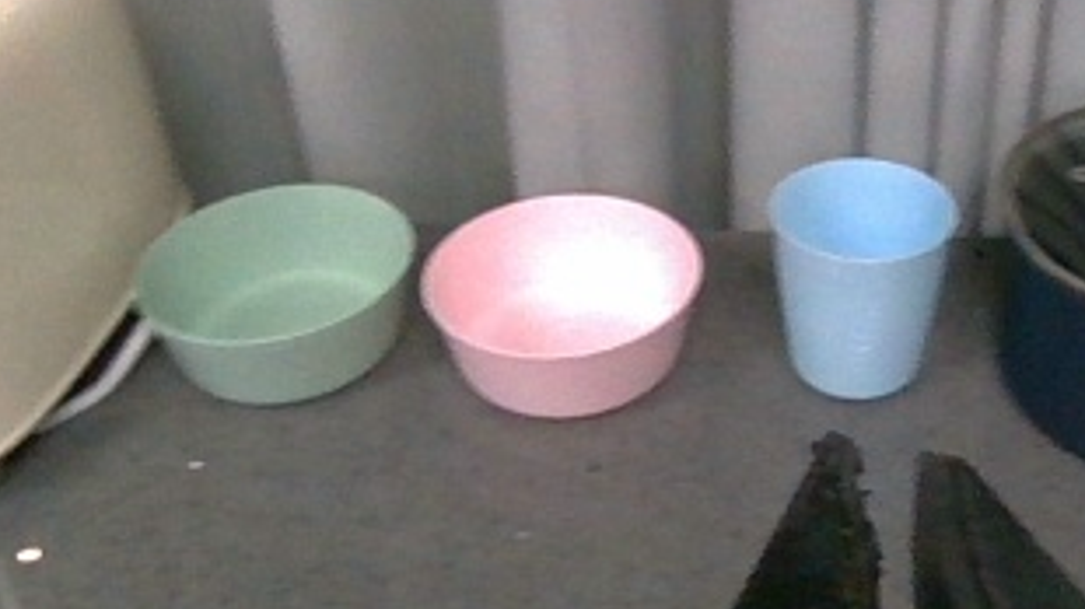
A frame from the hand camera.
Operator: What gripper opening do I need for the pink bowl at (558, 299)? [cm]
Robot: Approximately 11.2 cm.
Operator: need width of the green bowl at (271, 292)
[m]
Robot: Approximately 0.112 m.
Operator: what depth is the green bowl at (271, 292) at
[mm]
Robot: Approximately 641 mm.
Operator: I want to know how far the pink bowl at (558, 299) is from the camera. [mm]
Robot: Approximately 633 mm.
